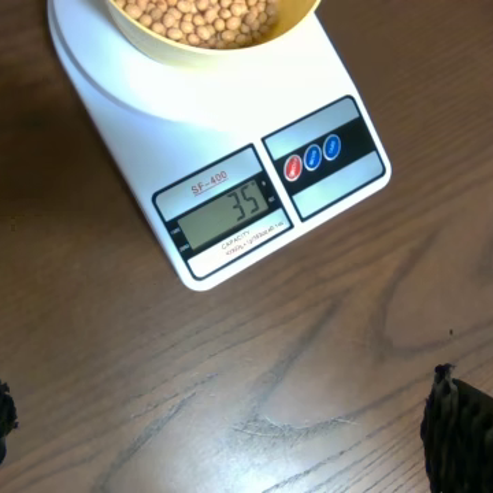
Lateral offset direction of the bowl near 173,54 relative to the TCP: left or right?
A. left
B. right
A
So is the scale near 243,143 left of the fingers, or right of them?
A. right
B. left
A
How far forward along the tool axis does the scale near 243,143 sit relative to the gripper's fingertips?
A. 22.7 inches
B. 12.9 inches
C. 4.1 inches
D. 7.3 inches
D
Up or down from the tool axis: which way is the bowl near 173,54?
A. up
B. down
A
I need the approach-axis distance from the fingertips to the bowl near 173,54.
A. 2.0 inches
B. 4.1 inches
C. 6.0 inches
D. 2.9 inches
C
